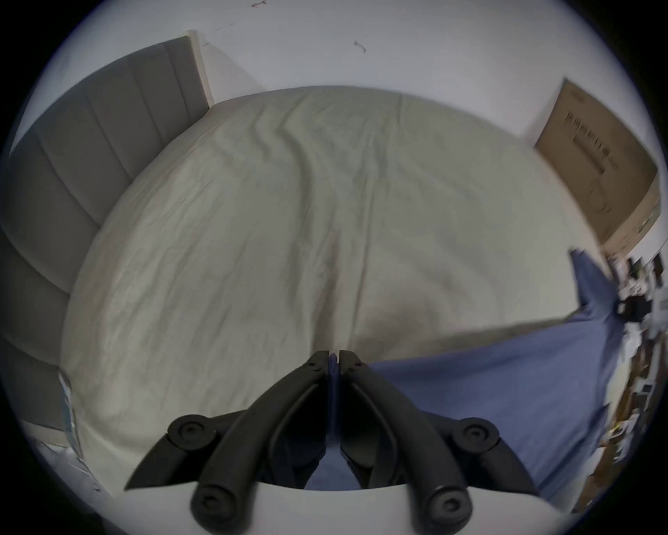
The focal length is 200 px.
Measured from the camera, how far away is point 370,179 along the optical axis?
22.9cm

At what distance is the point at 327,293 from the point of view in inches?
6.37

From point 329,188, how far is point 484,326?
0.223 meters

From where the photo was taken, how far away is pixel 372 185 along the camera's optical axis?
223 mm

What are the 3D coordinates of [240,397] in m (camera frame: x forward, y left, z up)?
(0.120, 0.072, -0.100)

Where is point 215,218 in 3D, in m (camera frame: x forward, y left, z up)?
(0.199, 0.138, 0.057)

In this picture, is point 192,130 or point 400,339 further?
point 192,130

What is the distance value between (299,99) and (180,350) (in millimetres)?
607

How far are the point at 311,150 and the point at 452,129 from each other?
0.381 m

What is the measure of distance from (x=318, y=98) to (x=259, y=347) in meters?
0.594

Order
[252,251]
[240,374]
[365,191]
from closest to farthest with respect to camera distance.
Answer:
1. [240,374]
2. [252,251]
3. [365,191]

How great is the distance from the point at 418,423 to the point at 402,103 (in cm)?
66.5

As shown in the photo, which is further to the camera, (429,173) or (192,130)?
(192,130)

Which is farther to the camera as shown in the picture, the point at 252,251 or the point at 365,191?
the point at 365,191

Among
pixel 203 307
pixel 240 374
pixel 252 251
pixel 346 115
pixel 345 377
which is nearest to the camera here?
pixel 345 377

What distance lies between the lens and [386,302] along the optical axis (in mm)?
160

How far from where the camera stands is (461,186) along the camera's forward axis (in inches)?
9.36

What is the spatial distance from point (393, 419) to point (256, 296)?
5.54 inches

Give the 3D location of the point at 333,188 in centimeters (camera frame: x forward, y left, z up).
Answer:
(22.0, 0.1, 9.4)

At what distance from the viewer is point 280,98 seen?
0.427 m

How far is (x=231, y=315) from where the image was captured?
15.0cm

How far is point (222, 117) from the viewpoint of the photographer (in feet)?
1.284

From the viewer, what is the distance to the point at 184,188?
0.762 ft
